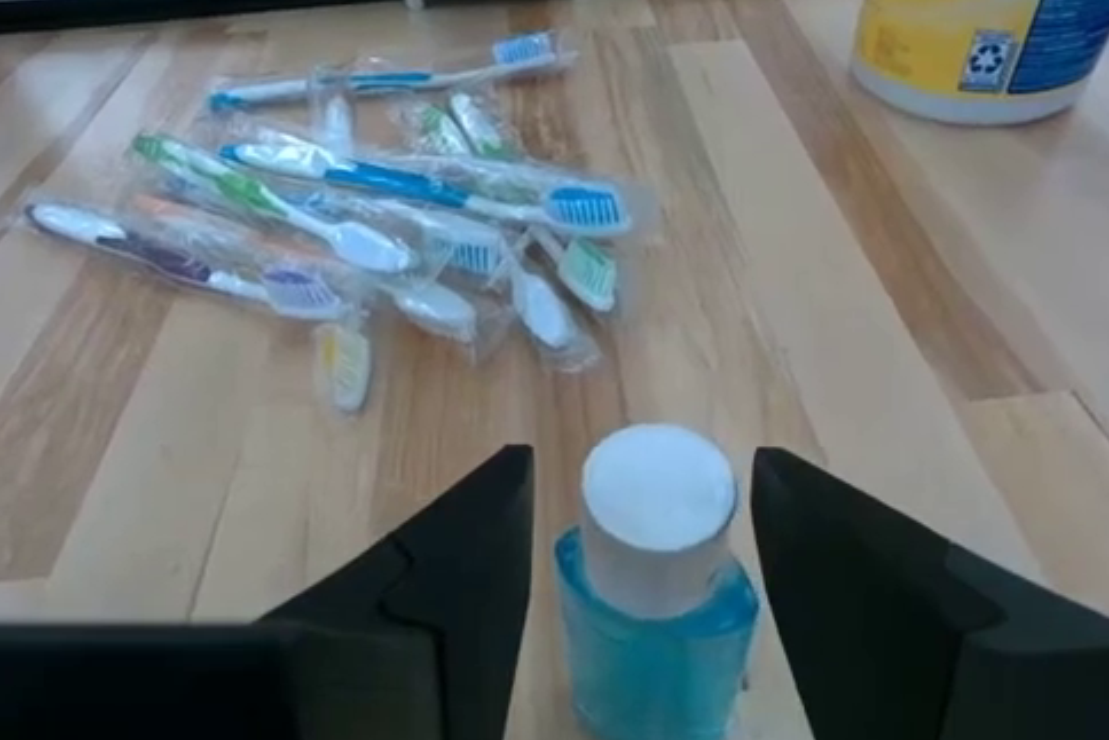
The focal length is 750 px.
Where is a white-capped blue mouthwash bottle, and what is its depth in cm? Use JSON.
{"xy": [656, 594], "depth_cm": 10.9}
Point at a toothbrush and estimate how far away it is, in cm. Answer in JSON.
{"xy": [360, 243], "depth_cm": 25.1}
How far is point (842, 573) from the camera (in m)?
0.076
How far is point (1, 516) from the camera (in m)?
0.215
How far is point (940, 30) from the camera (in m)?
0.311
